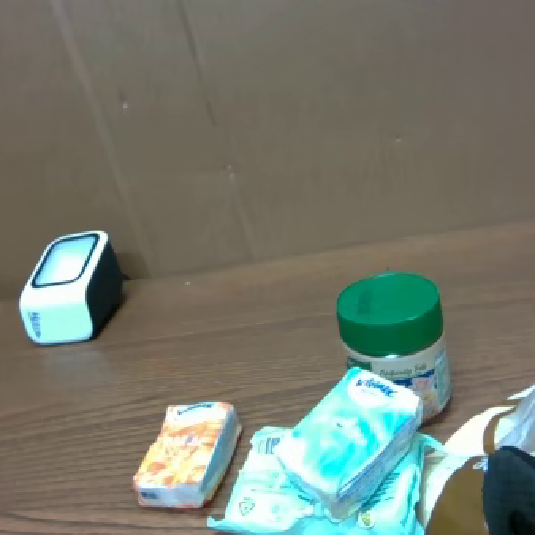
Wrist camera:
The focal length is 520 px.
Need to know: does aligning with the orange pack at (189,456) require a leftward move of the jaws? Yes.
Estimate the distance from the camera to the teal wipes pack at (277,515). 280 millimeters.
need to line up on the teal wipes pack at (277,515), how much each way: 20 millimeters to the right / 161 millimeters down.
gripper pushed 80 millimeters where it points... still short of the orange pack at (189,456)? Yes.
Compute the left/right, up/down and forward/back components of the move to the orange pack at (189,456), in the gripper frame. 33 millimeters to the left / 169 millimeters down / 183 millimeters forward.
